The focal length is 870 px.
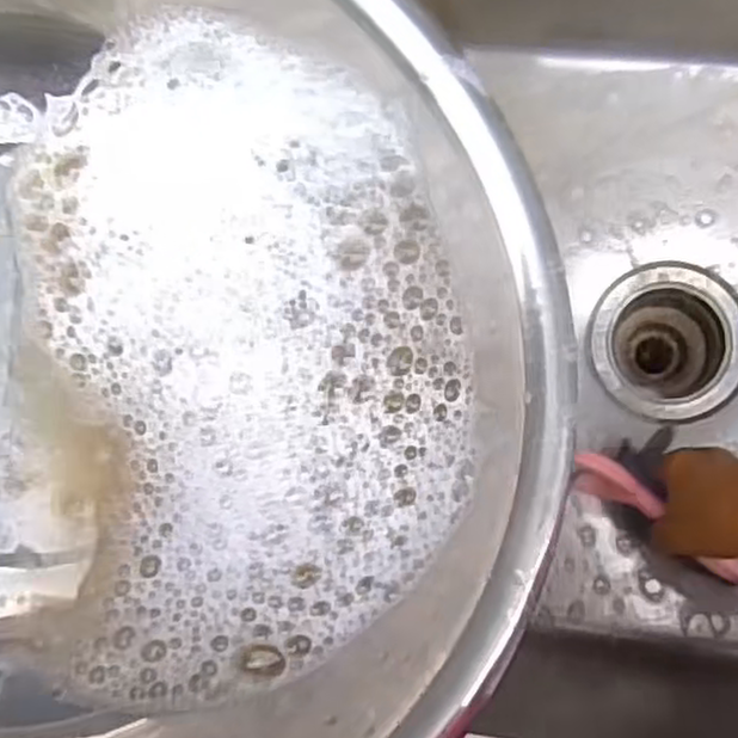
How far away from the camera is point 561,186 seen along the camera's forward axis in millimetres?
614

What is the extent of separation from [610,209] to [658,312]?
10.7 centimetres

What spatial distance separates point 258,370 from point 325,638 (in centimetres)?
10.9

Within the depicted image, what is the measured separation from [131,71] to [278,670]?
0.822ft

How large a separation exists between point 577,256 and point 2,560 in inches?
16.56

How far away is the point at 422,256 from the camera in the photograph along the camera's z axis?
35.5 centimetres

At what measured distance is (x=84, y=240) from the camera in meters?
0.360

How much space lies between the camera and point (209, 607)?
13.75 inches

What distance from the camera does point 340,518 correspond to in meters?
0.350

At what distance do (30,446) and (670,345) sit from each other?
1.588 ft

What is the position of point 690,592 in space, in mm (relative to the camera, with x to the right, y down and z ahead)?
(216, 149, 563)

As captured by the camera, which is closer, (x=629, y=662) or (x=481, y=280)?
(x=481, y=280)

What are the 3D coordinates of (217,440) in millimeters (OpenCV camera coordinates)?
(-59, 28, 352)

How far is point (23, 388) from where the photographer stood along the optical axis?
362 millimetres

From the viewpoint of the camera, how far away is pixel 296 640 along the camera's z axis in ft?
1.130

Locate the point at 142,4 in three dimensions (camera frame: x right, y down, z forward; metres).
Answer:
(-0.087, -0.143, 0.345)

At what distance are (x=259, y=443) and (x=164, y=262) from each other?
0.084 m

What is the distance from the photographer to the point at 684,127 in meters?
0.600

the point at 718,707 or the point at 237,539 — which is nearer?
the point at 237,539

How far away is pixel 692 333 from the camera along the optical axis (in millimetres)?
653
